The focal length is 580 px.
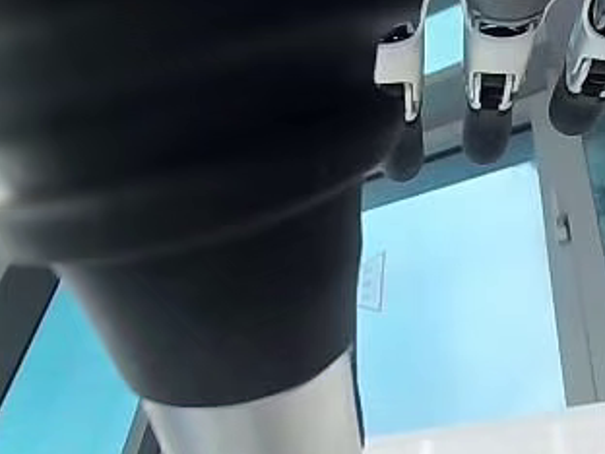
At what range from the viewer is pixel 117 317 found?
0.172 feet

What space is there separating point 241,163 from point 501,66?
0.15 m

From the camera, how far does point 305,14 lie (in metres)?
0.05

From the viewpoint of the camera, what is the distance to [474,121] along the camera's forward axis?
197mm

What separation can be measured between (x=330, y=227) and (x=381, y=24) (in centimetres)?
2.2

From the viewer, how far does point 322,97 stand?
5.5 cm

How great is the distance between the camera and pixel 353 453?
6.4 cm

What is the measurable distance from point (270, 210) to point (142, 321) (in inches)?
0.59

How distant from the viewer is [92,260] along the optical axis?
0.160 ft

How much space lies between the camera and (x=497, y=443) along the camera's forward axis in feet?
2.76

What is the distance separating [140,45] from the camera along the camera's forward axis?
4.8cm

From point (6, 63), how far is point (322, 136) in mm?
25

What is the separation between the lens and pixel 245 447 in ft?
0.19

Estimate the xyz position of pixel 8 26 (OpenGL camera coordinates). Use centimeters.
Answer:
(-2.1, 1.4, -4.9)

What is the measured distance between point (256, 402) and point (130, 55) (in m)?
0.03

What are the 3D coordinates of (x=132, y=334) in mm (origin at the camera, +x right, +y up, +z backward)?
(-15, -10, -53)

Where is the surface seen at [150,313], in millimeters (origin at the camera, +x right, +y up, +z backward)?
(-13, -8, -52)
